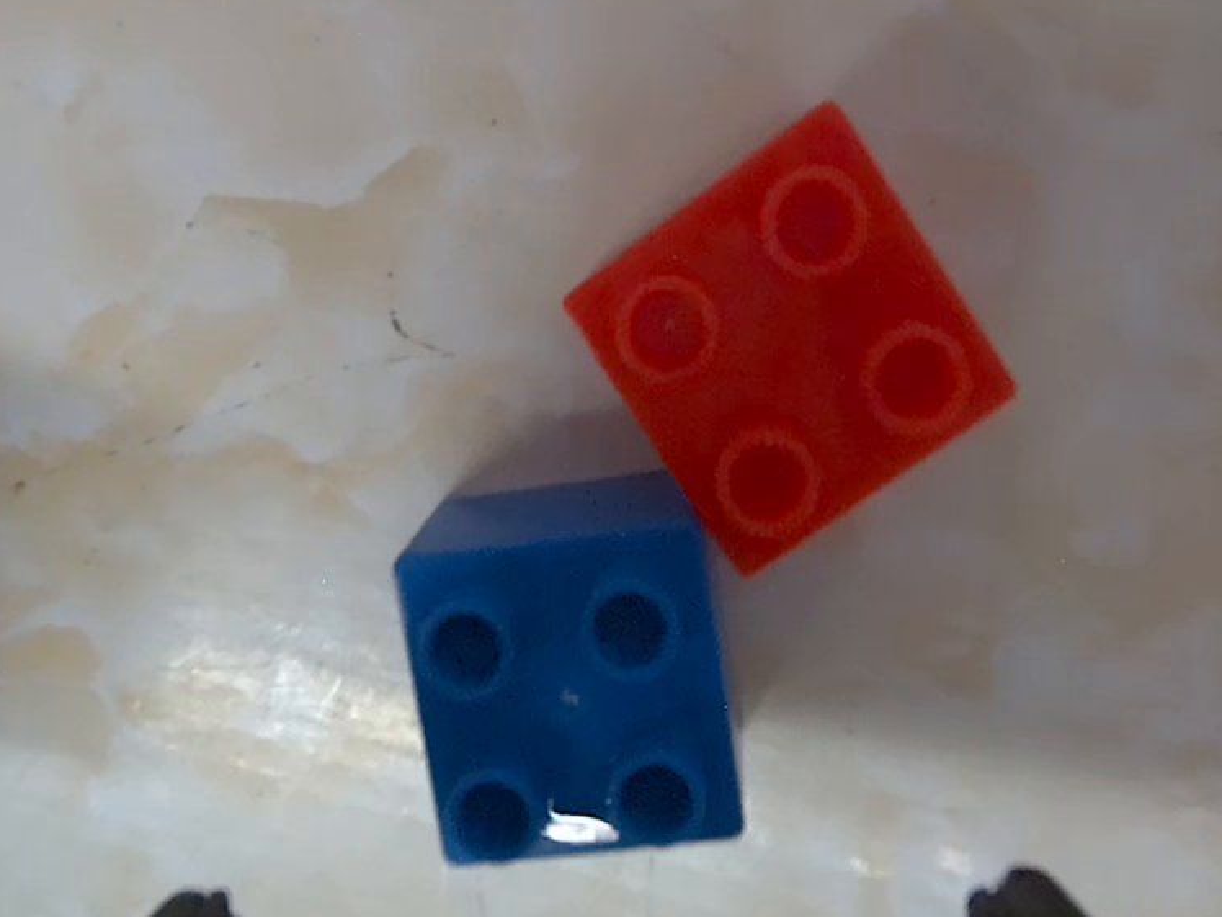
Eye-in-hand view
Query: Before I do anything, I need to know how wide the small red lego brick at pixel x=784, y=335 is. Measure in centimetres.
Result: That'd be about 3.2 centimetres.
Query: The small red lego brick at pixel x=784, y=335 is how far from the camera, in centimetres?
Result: The small red lego brick at pixel x=784, y=335 sits about 10.7 centimetres away.
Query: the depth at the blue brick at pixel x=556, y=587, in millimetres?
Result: About 111 millimetres.
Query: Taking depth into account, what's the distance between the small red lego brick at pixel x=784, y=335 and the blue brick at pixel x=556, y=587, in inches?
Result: They're about 1.3 inches apart.
